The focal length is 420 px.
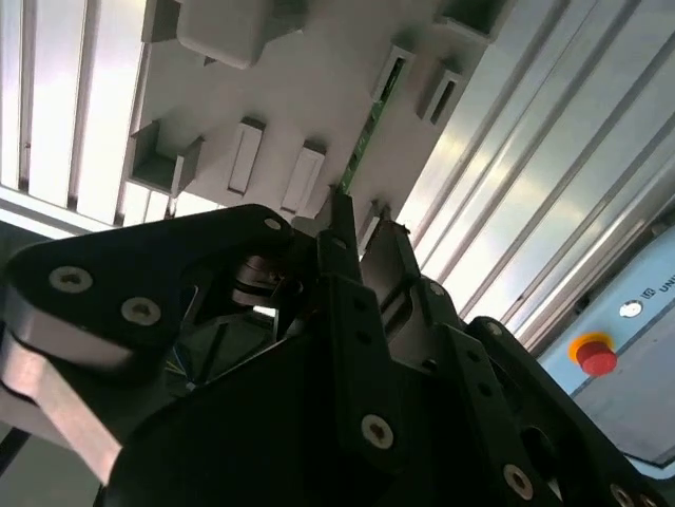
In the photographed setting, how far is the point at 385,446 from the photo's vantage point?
0.210 feet

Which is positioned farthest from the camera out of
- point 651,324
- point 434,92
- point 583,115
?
point 651,324

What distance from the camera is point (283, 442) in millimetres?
65

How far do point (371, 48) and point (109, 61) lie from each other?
0.18m

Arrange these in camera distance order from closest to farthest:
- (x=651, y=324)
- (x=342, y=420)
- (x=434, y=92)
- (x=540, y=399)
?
(x=342, y=420)
(x=540, y=399)
(x=434, y=92)
(x=651, y=324)

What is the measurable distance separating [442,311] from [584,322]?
0.30m

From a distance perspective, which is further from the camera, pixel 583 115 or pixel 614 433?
pixel 614 433

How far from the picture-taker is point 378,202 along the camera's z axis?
329 mm

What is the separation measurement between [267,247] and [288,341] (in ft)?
0.10

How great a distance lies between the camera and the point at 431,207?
33.9 centimetres

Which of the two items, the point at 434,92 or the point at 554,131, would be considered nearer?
the point at 434,92

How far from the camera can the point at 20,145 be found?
0.33 metres

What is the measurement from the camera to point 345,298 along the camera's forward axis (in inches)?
3.64

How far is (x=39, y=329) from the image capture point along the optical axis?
2.58 inches

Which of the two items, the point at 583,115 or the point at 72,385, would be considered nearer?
the point at 72,385

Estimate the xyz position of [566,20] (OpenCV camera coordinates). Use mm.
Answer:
(148, -148, 265)

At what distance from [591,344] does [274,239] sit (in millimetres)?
351

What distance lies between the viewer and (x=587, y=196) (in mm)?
326

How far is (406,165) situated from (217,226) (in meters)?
0.23

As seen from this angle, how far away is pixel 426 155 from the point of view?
1.013 ft

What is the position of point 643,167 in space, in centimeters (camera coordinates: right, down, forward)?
(23.3, -6.3, 31.3)

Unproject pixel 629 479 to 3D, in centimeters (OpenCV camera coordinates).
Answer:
(6.0, 4.7, 8.5)

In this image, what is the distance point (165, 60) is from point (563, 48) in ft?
0.87
